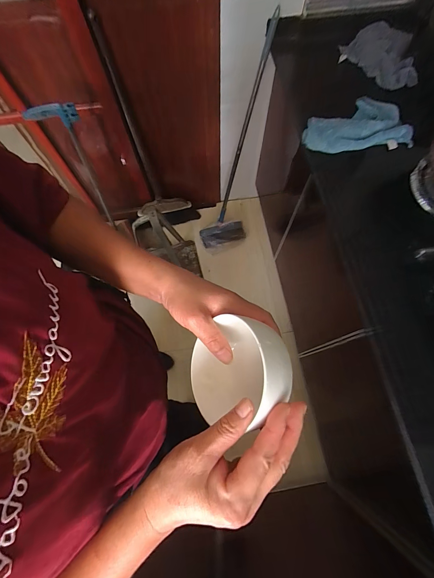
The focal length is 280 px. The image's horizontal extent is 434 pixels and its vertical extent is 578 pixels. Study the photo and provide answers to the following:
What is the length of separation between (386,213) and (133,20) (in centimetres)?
119.2

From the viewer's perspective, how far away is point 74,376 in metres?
0.204

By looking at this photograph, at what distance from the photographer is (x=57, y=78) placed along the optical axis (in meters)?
0.865

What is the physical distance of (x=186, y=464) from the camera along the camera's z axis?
0.210 m

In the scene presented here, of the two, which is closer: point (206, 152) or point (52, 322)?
point (52, 322)

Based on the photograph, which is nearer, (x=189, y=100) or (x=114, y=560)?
(x=114, y=560)

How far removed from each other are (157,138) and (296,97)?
585 mm

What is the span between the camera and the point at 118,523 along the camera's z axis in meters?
0.217

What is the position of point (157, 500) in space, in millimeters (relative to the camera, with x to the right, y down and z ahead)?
(-46, 163, 212)

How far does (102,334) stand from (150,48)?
0.983 meters

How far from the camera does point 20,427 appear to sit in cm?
17.0

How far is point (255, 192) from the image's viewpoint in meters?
1.504

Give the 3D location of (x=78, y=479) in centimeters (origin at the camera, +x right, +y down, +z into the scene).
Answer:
(-9.8, 13.5, 19.6)

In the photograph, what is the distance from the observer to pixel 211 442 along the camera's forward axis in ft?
0.699

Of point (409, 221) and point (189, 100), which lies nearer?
point (189, 100)

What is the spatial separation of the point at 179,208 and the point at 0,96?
30.74 inches

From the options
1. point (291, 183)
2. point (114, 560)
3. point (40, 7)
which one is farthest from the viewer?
point (291, 183)

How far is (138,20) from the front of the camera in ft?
2.528

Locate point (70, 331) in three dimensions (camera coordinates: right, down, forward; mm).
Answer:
(-108, 31, 204)

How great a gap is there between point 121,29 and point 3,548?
1.120 metres

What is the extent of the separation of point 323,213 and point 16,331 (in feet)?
4.710

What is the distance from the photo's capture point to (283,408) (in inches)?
8.54

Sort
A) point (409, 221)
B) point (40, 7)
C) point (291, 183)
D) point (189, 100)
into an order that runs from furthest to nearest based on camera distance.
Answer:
point (291, 183) > point (409, 221) > point (189, 100) > point (40, 7)
